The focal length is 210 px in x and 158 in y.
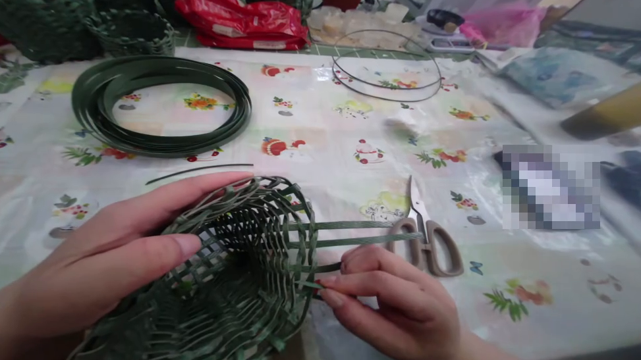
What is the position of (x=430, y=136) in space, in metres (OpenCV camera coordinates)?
(0.190, -0.101, 0.401)

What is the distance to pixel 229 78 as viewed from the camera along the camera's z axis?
30.9 cm

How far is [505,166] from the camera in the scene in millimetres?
392

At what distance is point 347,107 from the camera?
39.7 cm

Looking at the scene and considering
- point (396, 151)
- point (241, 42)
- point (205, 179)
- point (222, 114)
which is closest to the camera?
point (205, 179)

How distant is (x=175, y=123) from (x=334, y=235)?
315 millimetres

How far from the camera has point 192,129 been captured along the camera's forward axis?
28.5 cm

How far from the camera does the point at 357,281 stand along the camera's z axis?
0.143 metres

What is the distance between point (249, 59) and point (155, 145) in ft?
1.059

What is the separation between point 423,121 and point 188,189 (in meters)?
0.385

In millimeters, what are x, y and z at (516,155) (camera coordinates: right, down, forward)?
(312, -53, 387)

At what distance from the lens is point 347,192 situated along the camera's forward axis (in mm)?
285

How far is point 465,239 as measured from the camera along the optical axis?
11.72 inches

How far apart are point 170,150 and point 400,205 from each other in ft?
1.092

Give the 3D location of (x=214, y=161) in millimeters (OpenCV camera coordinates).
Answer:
(-146, -33, 266)

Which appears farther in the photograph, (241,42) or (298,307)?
(241,42)

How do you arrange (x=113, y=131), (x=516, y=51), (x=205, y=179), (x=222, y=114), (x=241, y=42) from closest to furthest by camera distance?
1. (x=205, y=179)
2. (x=113, y=131)
3. (x=222, y=114)
4. (x=241, y=42)
5. (x=516, y=51)

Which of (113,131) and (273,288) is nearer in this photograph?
(273,288)

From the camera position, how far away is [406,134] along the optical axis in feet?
1.282

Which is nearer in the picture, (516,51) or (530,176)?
(530,176)

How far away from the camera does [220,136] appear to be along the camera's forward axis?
0.916ft

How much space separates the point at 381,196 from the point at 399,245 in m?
0.083

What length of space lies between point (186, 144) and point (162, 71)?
0.567 ft
